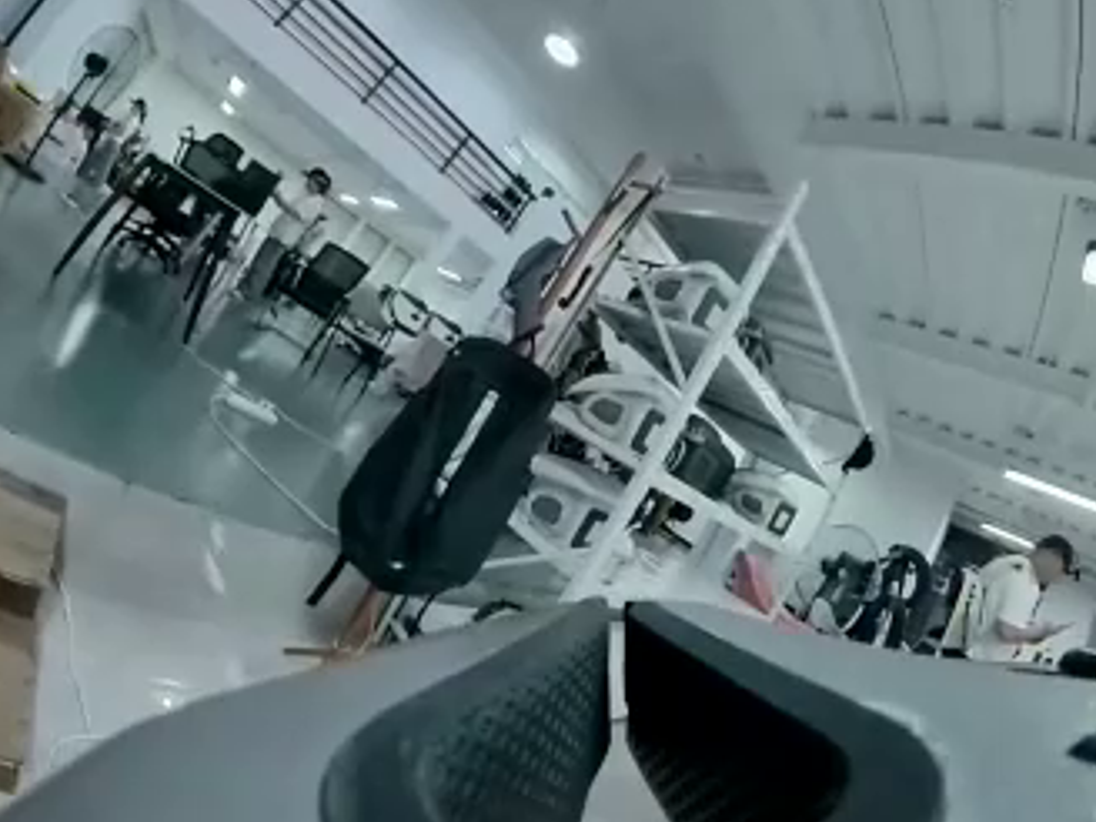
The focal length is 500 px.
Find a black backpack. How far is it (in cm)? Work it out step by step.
Pixel: (439, 466)
Edge pixels: (375, 580), (528, 361)
Size in the image = sqrt((528 - 375)**2 + (580 - 361)**2) = 267 px
True size ~ 57.3 cm
Depth = focal length * true size / size in the image = 500 * 57.3 / 267 = 107.3 cm
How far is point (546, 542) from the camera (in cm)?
148.9
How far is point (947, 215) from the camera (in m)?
2.32
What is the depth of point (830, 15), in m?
1.73
